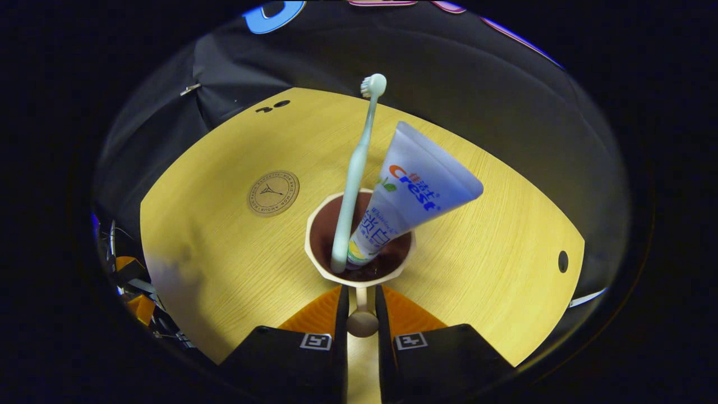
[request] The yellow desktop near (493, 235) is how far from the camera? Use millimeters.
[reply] Depth: 206 millimeters.
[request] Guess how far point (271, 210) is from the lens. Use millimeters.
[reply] It's roughly 242 millimeters from the lens.
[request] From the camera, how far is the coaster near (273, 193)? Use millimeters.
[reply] I'd estimate 259 millimeters.
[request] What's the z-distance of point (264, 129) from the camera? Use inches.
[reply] Point (264, 129) sits about 14.5 inches away.
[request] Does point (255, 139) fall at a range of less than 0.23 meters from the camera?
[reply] No
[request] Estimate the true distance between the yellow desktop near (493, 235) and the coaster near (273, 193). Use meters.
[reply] Approximately 0.340 meters.
